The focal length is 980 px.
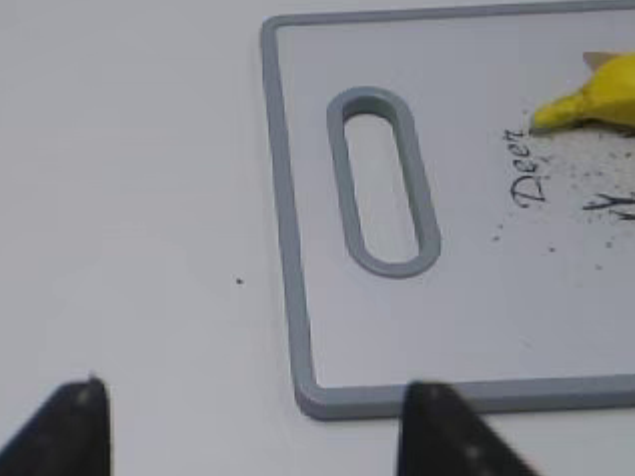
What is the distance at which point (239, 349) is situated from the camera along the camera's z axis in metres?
0.400

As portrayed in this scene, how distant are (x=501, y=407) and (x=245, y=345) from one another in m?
0.103

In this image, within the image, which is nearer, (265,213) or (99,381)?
(99,381)

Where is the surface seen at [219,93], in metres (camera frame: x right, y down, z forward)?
(-0.050, -0.074, 0.493)

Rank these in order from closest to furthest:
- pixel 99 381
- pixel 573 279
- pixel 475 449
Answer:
pixel 475 449 < pixel 99 381 < pixel 573 279

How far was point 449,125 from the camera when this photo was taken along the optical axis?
47.7 centimetres

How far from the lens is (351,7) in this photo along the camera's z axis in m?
0.536

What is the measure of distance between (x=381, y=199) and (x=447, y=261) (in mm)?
44

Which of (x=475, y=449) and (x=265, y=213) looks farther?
(x=265, y=213)

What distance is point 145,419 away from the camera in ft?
1.246

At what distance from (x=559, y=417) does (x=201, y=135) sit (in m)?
0.208

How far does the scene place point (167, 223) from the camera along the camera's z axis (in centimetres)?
43.9

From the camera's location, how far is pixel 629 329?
1.337 ft

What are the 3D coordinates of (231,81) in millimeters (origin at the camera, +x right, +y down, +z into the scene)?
(-44, -81, 498)

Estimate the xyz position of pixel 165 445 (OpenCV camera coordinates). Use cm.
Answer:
(-5.8, 7.9, 37.3)

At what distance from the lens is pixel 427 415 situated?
10.9 centimetres

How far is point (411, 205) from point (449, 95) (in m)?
0.075

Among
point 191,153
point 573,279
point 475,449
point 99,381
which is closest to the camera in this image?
point 475,449

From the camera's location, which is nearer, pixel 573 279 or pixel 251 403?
pixel 251 403

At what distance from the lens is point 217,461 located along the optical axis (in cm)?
37.0

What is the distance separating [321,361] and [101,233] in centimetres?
11.8

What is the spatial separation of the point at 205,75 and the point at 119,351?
167 millimetres

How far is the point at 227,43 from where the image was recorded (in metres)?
0.515
